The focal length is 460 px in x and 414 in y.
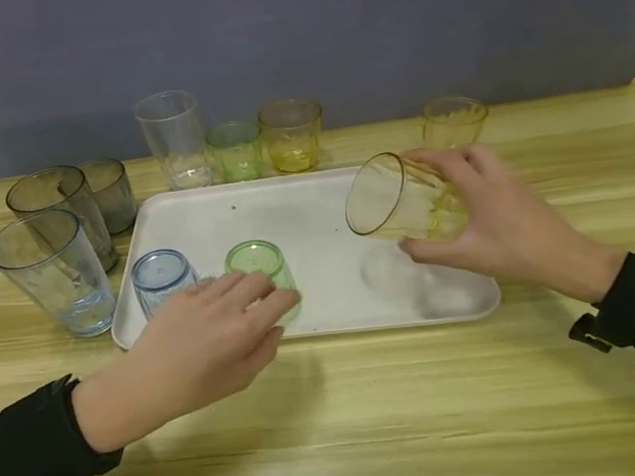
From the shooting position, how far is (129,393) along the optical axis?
26.7cm

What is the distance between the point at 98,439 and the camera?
25.9 cm

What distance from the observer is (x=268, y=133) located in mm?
598

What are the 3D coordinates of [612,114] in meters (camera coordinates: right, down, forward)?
(0.388, -0.185, 0.697)

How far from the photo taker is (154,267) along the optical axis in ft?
1.39

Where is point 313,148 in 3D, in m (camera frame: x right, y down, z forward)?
(-0.008, -0.133, 0.623)

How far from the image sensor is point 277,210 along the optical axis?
1.875ft

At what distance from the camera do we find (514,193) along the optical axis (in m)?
0.38

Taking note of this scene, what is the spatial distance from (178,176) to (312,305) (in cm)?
29.0

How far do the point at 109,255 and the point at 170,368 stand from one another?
0.29 meters

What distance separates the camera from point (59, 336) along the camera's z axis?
1.479 ft

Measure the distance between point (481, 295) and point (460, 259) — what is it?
0.371 ft

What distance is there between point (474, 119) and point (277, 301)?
16.09 inches

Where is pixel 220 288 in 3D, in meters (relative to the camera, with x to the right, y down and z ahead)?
(-0.068, 0.039, 0.314)

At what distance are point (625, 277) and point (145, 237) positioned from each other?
18.14 inches

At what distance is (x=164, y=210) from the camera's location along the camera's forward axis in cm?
58.2

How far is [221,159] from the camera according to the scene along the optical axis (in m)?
0.60
